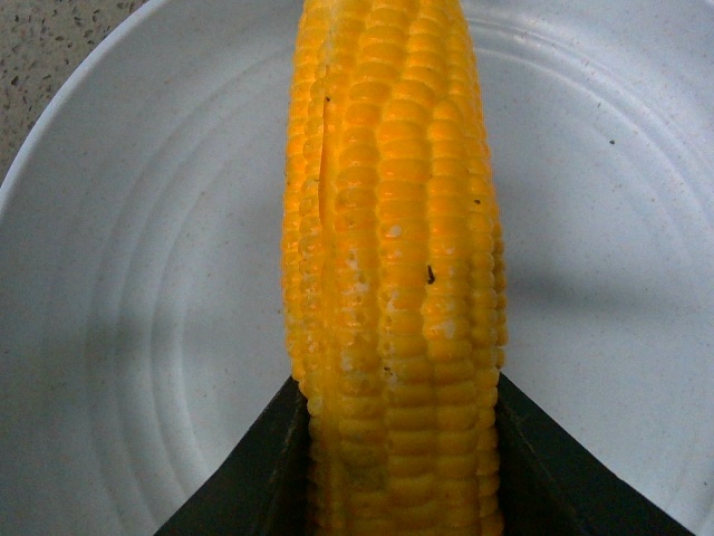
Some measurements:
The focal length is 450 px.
Camera-to-point (97, 313) range? [centimetres] Return JSON. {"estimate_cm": 10.8}
Camera-to-corn seen at (391, 223) range? [centimetres] Return JSON. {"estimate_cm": 7.2}
Camera-to-point (304, 69) range? [centimetres] Return JSON. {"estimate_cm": 8.6}
Camera-to-point (691, 67) range? [centimetres] Return JSON. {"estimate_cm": 11.5}
